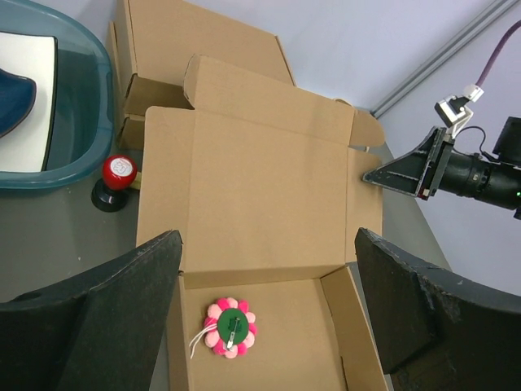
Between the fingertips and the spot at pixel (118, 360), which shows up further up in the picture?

the fingertips

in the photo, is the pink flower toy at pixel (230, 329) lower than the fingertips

yes

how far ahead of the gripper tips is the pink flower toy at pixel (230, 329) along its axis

4.2 centimetres

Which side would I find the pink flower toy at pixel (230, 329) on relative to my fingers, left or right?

left

